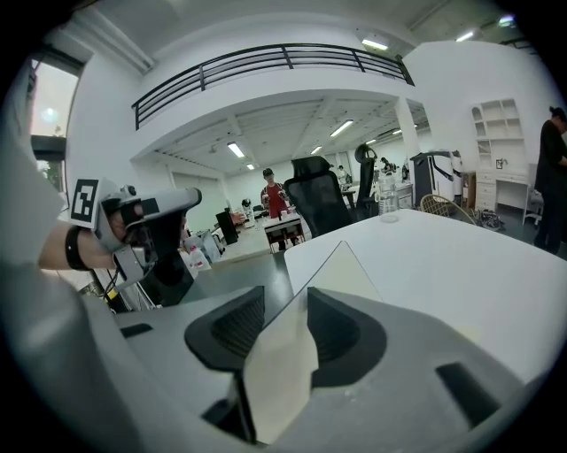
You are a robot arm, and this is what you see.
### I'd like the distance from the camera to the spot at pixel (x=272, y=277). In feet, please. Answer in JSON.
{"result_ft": 5}

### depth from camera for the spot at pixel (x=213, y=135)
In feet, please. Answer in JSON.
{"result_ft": 8}

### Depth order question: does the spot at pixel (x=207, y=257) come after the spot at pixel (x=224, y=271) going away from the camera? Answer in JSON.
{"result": true}

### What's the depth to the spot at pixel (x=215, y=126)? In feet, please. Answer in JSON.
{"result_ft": 7}

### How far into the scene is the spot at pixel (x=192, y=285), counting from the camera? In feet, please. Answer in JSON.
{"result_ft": 5}

